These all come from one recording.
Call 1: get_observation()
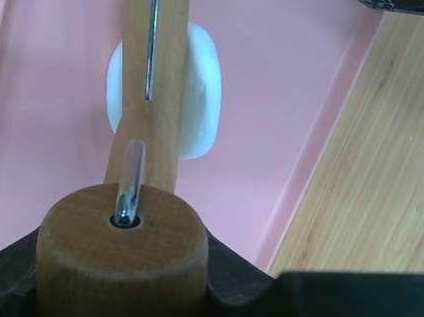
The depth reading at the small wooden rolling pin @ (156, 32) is 19.4 cm.
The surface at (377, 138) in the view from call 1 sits 35.2 cm from the camera.
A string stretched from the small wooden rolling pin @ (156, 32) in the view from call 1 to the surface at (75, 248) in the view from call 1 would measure 13.4 cm.
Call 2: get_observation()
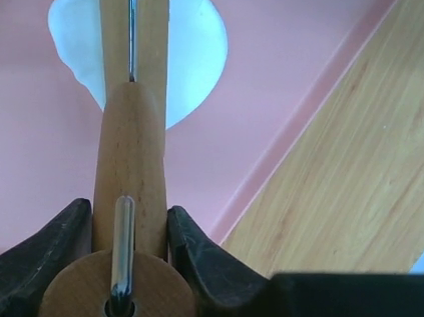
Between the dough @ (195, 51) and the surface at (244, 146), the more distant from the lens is the surface at (244, 146).
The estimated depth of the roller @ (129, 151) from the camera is 14.2 cm.
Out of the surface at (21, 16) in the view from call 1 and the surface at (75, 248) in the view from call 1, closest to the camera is the surface at (75, 248) in the view from call 1.
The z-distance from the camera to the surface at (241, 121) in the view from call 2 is 29.0 cm.
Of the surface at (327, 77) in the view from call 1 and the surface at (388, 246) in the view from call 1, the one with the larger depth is the surface at (388, 246) in the view from call 1.
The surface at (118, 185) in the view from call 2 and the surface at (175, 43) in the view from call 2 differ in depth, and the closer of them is the surface at (118, 185) in the view from call 2.
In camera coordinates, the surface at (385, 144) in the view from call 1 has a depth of 35.9 cm.
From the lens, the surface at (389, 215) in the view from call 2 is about 47.1 cm away.
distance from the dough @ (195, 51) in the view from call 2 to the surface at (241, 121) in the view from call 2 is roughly 6.7 cm
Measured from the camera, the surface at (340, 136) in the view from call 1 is 33.1 cm away.
